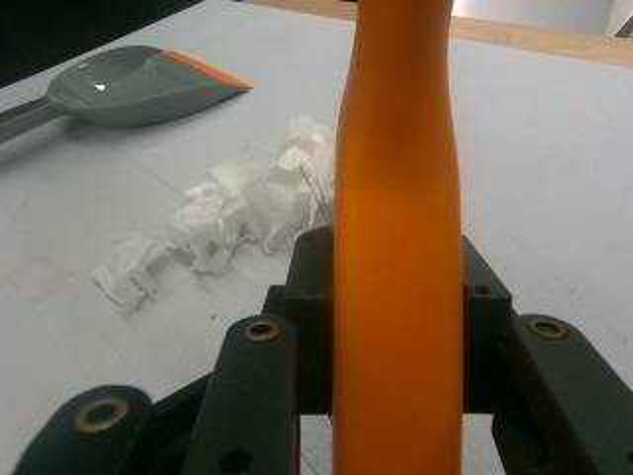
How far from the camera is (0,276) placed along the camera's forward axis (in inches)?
11.22

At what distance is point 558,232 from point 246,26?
46.2cm

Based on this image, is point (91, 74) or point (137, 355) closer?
point (137, 355)

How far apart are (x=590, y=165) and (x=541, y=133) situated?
43 mm

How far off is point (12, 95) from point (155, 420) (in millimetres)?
574

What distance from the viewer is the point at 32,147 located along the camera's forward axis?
0.40m

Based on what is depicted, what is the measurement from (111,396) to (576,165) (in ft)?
0.91

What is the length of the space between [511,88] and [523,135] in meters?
0.07

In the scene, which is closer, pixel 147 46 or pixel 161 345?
pixel 161 345

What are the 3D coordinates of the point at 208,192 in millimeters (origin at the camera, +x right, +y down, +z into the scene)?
(-65, -27, 265)

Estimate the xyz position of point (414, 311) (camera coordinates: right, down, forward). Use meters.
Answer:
(0.016, 0.012, 0.067)

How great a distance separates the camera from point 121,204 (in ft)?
1.04

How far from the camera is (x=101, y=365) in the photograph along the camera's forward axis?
0.22 meters

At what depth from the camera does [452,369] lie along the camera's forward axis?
0.07 metres

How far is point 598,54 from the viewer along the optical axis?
374 mm

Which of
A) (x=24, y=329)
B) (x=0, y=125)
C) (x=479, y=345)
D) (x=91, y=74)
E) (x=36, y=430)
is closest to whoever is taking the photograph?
(x=479, y=345)

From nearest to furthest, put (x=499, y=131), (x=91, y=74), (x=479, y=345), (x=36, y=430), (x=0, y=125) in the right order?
(x=479, y=345), (x=36, y=430), (x=499, y=131), (x=0, y=125), (x=91, y=74)

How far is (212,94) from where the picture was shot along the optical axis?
394mm

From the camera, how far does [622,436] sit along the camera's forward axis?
47mm

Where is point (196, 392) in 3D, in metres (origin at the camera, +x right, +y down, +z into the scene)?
(-0.019, 0.025, 0.070)

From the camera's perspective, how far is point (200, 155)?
1.140 ft

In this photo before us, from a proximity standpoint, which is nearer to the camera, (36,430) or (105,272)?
(36,430)

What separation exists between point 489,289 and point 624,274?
0.17m
